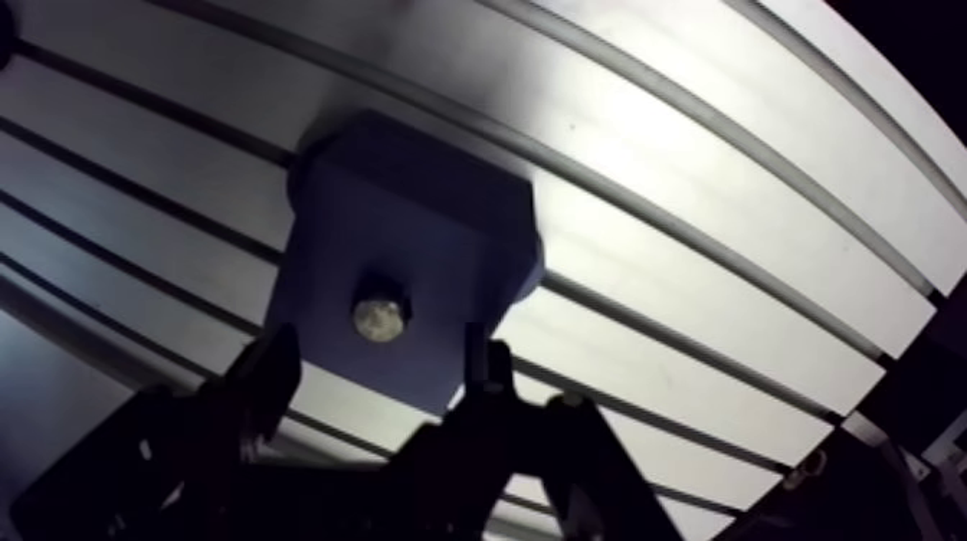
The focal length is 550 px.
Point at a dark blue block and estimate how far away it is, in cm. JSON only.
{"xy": [415, 216], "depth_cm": 16.3}
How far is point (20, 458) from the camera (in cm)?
36.9
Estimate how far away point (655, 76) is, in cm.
20.7
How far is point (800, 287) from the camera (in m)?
0.241
